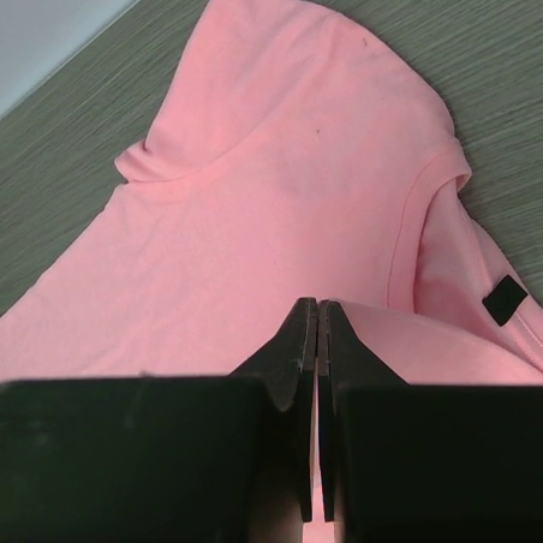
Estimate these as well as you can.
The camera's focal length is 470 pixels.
* **width (the black neck label):** 2.0 cm.
